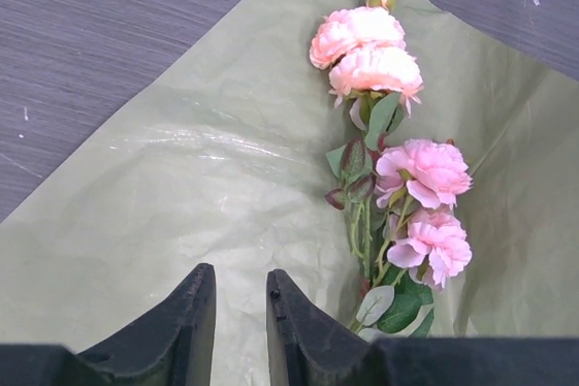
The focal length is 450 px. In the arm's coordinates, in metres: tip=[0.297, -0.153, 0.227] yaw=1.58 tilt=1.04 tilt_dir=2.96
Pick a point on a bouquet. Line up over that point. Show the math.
Bouquet: pixel (405, 179)
Spot straight below the gripper: (159, 281)
Error right in the image ≈ 0.183 m
Error up in the image ≈ 0.081 m
Image right, in the arm's axes = (cos(yaw), sin(yaw)) = (cos(1.58), sin(1.58)) = (-0.009, 1.000)
Image up, in the arm's axes = (-sin(yaw), cos(yaw)) = (-1.000, -0.009)
Move = error right · image right + error up · image up = 0.183 · (-0.009, 1.000) + 0.081 · (-1.000, -0.009) = (-0.083, 0.182) m
New position = tip + move = (0.297, -0.153) + (-0.083, 0.182) = (0.214, 0.029) m
Length of the move = √((-0.083)² + 0.182²) = 0.200 m
Lined up to begin with (within 0.02 m)? 0.200 ≥ 0.02, so no
